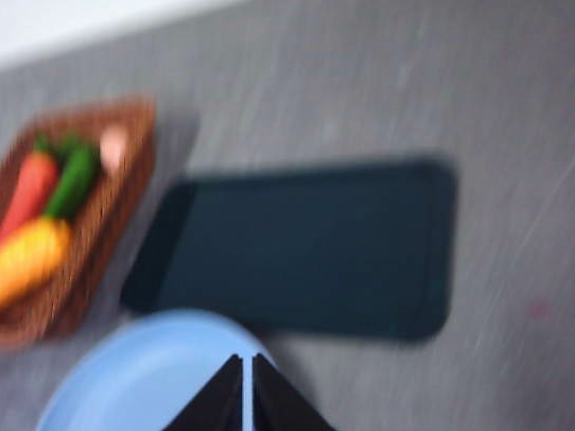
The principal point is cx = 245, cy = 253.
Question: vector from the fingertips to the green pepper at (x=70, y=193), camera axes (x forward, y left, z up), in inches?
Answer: (14.5, 7.1, 3.6)

